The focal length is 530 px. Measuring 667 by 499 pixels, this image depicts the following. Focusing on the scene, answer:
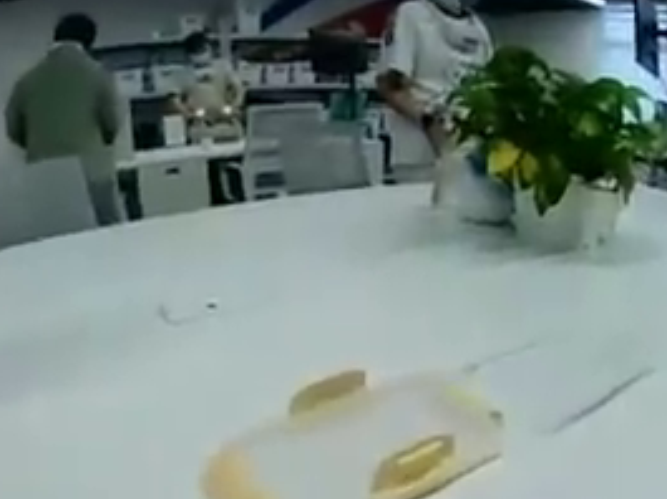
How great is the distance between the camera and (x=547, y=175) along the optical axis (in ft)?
2.504

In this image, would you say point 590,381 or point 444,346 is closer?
point 590,381

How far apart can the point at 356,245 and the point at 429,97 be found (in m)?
0.970

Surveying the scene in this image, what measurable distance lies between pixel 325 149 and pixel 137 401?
2.700 metres

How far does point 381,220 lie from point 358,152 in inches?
81.87

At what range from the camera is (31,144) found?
6.860 ft

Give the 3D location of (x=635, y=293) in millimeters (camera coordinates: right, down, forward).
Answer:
(408, 44, 635)

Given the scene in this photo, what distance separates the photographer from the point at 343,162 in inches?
117.82

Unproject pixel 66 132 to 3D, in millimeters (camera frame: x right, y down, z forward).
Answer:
(-1167, -562, 2121)

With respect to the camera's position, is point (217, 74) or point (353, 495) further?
point (217, 74)

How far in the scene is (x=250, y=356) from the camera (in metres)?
0.476

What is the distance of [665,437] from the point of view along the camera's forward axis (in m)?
0.329

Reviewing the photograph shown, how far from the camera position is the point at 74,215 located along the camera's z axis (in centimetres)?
137.4

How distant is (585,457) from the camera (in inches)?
12.41

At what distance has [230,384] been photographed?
425mm

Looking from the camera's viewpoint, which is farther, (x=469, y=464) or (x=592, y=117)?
(x=592, y=117)

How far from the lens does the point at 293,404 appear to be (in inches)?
13.79

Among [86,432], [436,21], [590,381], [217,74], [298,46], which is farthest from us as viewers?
[298,46]

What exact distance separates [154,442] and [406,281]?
15.93 inches

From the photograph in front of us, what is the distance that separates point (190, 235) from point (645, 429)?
2.684 ft

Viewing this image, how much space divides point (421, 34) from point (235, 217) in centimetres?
104.0

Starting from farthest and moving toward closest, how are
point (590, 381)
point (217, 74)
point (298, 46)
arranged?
point (298, 46), point (217, 74), point (590, 381)

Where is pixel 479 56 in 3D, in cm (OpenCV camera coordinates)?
(50.7, -69.1, 174.1)
